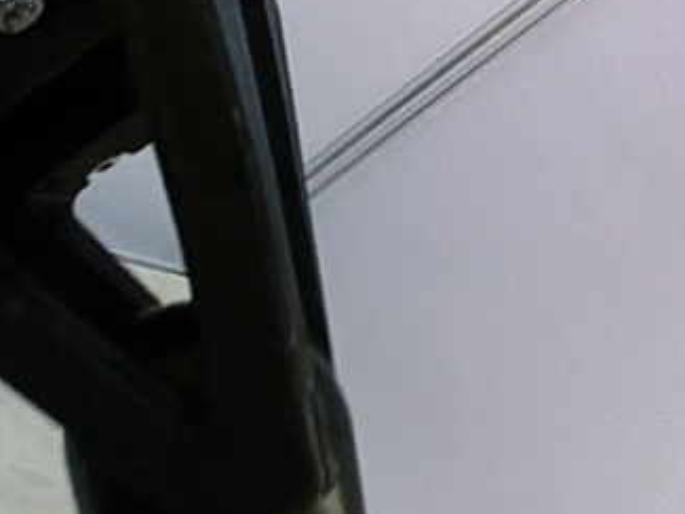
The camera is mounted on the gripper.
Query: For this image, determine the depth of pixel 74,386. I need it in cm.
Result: about 7.6 cm
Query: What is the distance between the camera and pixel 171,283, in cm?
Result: about 79.3 cm
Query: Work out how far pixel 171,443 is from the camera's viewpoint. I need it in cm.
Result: about 7.8 cm
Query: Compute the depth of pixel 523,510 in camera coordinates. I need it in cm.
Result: about 67.8 cm
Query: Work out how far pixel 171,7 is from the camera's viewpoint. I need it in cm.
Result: about 6.5 cm
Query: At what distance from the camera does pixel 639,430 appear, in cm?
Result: about 64.2 cm
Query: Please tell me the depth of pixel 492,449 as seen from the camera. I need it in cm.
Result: about 70.7 cm
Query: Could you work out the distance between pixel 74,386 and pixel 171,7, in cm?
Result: about 4.3 cm
